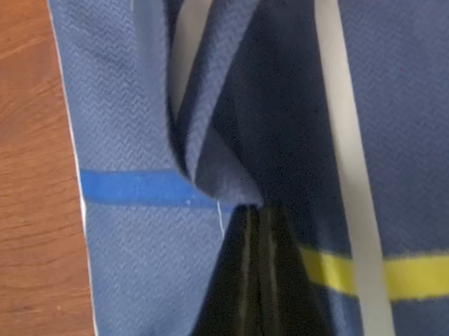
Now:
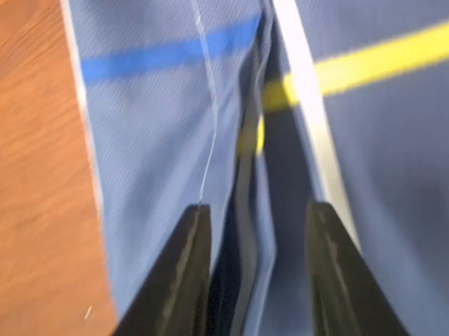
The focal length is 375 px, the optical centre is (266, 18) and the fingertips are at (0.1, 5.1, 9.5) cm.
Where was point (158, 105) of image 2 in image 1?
[162, 248]
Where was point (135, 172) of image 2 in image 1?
[136, 325]
